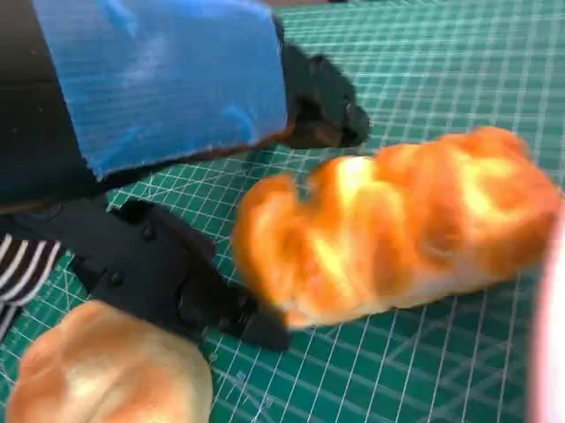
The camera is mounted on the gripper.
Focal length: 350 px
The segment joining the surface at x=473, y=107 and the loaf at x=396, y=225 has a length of 11 cm.
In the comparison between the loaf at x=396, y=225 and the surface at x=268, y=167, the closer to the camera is the loaf at x=396, y=225.
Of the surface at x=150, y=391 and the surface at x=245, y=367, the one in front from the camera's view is the surface at x=150, y=391.
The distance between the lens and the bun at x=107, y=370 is 11 cm.
